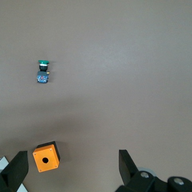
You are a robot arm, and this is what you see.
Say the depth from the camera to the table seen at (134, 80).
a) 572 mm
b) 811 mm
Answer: a)
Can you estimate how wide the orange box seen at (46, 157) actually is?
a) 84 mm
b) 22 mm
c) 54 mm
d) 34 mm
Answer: a)
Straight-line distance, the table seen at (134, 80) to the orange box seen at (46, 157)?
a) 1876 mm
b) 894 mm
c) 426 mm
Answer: c)
